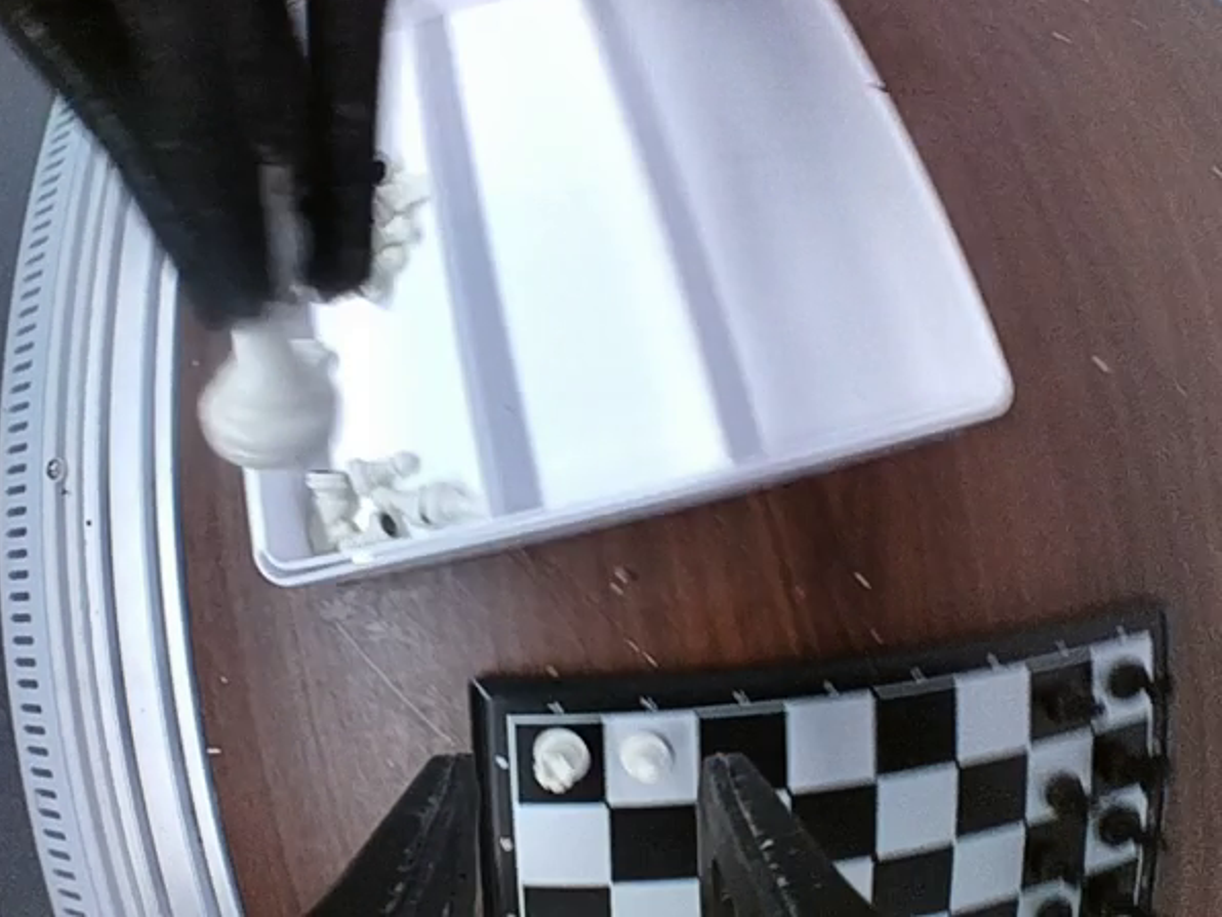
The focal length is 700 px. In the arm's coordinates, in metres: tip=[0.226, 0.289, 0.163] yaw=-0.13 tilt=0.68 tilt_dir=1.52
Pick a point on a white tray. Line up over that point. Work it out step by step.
White tray: pixel (685, 286)
Going straight down, the gripper lands at: (614, 684)
Offset right in the image ≈ 0.032 m
Offset up in the image ≈ 0.147 m
Image right, in the arm's axes = (cos(yaw), sin(yaw)) = (cos(-0.13), sin(-0.13)) = (0.992, -0.130)
Image up, in the arm's axes = (-sin(yaw), cos(yaw)) = (0.130, 0.992)
Move = offset right · image right + offset up · image up = 0.032 · (0.992, -0.130) + 0.147 · (0.130, 0.992) = (0.051, 0.142) m
Goal = tip + move = (0.226, 0.289) + (0.051, 0.142) = (0.277, 0.431) m
Distance to move = √(0.051² + 0.142²) = 0.151 m
Lined up to begin with (within 0.02 m)? 0.151 ≥ 0.02, so no
